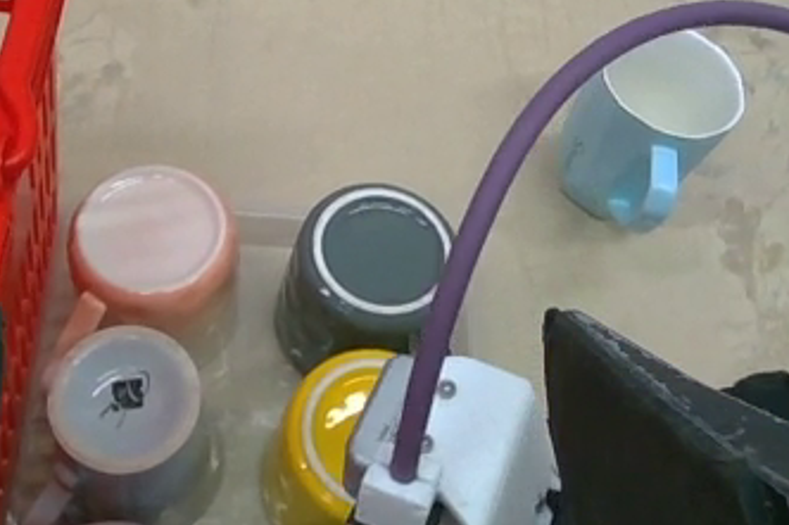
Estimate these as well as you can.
(1) The arm must reach the yellow mug, starting from the handle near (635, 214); which direction across the image is that, right or left?
Solution: left
(2) If the handle were slid straight toward the yellow mug, would it move right or left across the image?
Solution: left
